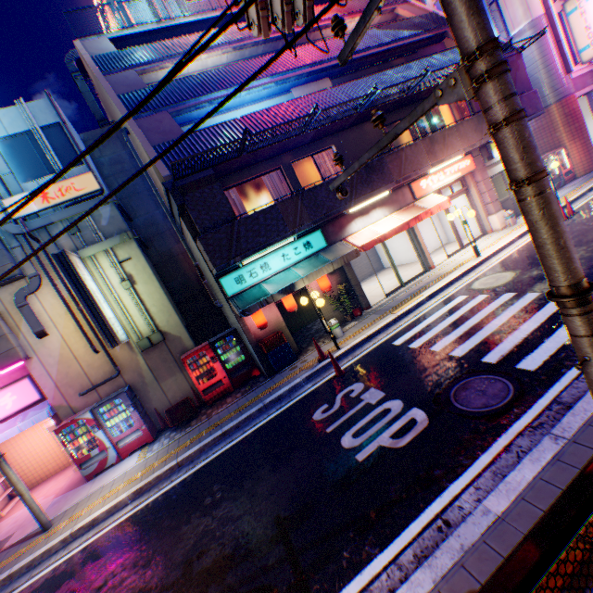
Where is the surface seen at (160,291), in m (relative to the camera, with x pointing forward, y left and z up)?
(11.53, 5.28, 0.20)

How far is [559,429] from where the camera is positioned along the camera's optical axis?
12.7 ft

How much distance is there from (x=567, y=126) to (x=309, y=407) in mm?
21877

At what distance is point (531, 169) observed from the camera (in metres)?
2.04

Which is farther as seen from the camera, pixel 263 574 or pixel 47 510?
pixel 47 510

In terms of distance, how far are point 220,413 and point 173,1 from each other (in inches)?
789

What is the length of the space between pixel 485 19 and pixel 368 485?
557 centimetres

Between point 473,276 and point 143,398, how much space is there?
13.3 meters

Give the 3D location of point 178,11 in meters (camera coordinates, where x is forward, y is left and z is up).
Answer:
(15.55, 6.20, 14.95)

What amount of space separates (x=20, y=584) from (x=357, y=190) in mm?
14184

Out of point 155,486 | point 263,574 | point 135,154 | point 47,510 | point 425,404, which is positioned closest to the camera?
point 263,574

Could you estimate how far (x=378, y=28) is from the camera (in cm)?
1534

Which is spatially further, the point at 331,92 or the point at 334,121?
the point at 331,92

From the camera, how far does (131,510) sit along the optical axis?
7348 mm

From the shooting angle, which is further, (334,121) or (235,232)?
(334,121)

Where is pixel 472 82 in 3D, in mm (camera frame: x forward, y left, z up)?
(2061, -1220, 1491)

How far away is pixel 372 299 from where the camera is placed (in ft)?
46.6

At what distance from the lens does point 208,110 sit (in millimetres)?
12273

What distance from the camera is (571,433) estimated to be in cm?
375

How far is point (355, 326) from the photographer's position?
38.2ft

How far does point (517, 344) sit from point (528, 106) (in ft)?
47.9

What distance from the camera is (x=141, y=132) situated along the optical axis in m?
10.1

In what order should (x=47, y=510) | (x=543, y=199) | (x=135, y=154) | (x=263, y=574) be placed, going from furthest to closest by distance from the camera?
(x=135, y=154)
(x=47, y=510)
(x=263, y=574)
(x=543, y=199)
